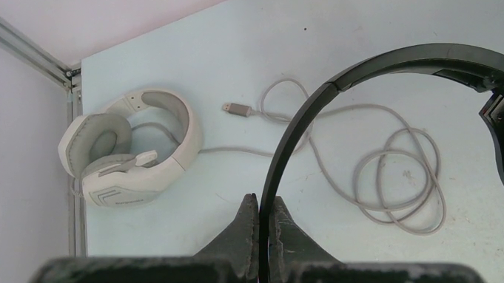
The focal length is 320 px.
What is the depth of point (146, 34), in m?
0.629
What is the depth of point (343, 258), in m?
0.415
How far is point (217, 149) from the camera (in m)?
0.509
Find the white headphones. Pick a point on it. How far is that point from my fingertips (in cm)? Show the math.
Where the fingertips would meet: pixel (265, 201), depth ≈ 14.9 cm
White headphones: pixel (123, 182), depth ≈ 43.1 cm
Forward = object depth - fingertip depth = 43.1 - 14.9 = 28.2 cm
Right of the fingertips ≈ -19.8 cm
Down from the fingertips ≈ 0.7 cm
Straight-line distance = √(forward² + right² + down²) = √(28.2² + (-19.8)² + 0.7²) = 34.5 cm
